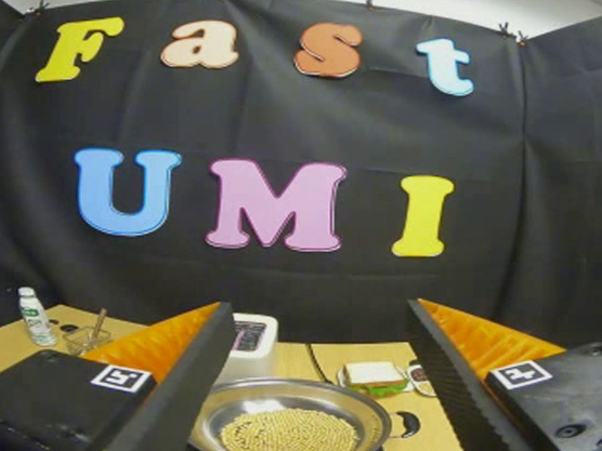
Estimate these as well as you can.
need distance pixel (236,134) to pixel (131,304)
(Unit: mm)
692 millimeters

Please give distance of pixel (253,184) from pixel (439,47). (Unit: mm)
781 millimeters

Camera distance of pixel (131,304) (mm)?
923 millimeters

